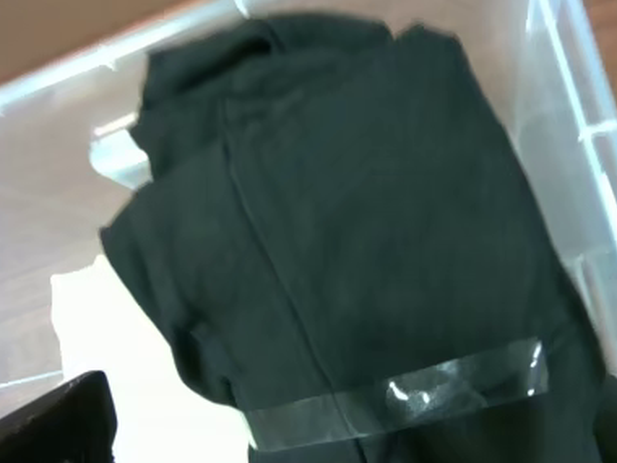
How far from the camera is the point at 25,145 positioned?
208 mm

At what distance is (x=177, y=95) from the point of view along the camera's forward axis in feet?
0.569

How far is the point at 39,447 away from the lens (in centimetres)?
7.9

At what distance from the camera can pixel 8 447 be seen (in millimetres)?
72

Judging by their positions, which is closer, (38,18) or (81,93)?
(81,93)

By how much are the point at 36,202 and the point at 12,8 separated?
120 mm

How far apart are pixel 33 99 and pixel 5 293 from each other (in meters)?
0.219

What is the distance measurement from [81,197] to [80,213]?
11 mm

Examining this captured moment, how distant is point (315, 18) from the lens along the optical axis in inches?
6.33

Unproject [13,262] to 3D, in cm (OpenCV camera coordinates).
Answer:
(-19.1, 2.0, 36.8)

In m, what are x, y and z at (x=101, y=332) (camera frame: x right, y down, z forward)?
(-0.119, 0.058, 0.323)

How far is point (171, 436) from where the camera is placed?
29.8 cm

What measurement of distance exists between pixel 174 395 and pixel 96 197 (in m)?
0.135

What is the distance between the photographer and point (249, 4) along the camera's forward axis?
0.169 m

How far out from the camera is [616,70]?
23.4cm

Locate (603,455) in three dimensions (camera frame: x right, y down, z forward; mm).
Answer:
(53, 40, 90)

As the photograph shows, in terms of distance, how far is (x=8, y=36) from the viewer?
1.148 feet

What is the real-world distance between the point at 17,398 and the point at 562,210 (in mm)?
338

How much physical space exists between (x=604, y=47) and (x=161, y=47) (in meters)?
0.204
